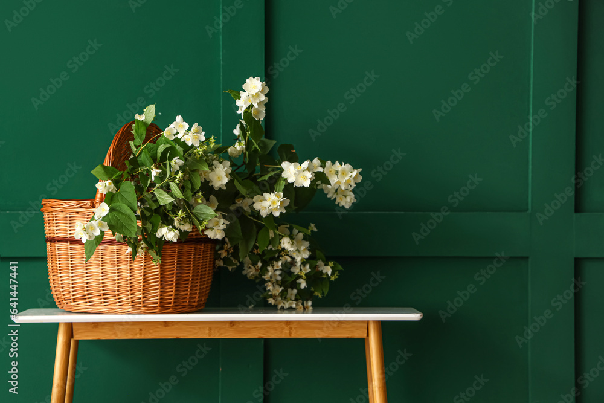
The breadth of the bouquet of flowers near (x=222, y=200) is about 2 feet.
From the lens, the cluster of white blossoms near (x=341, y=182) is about 6 feet away.
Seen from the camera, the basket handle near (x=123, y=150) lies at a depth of 6 feet.
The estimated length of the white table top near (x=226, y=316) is 3 feet.
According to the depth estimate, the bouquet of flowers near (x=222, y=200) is 5 feet from the camera.
